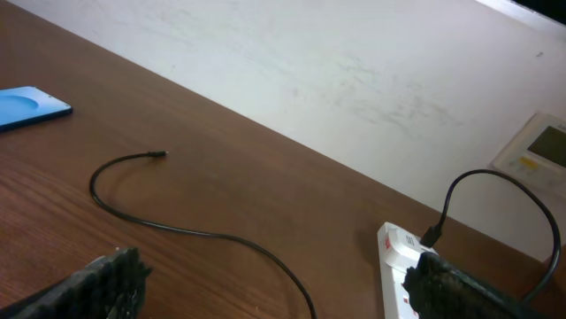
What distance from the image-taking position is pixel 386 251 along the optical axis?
0.374 metres

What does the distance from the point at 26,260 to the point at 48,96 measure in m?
0.274

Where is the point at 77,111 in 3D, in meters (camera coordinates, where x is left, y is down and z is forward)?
(0.299, -0.069, 0.418)

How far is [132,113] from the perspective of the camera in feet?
1.544

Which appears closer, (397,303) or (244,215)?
(397,303)

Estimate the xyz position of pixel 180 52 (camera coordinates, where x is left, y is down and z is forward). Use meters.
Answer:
(0.216, -0.230, 0.621)

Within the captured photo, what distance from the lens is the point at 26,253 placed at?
0.233 meters

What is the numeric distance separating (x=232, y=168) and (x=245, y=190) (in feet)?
0.172

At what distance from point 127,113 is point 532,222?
83.0 cm

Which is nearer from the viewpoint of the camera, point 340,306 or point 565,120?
point 340,306

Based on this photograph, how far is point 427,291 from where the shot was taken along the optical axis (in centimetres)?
8.7

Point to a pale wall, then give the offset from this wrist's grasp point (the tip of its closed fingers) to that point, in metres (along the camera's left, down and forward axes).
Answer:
(355, 71), offset (-0.147, -0.206, 0.469)

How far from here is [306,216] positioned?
429 millimetres

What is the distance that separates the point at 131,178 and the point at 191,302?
17.5 cm

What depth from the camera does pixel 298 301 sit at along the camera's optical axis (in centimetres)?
29.9

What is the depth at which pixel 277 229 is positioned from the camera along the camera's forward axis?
380mm

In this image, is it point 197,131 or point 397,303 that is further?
point 197,131

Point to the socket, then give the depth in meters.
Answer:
(398,276), 0.355 meters

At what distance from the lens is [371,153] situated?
622 millimetres
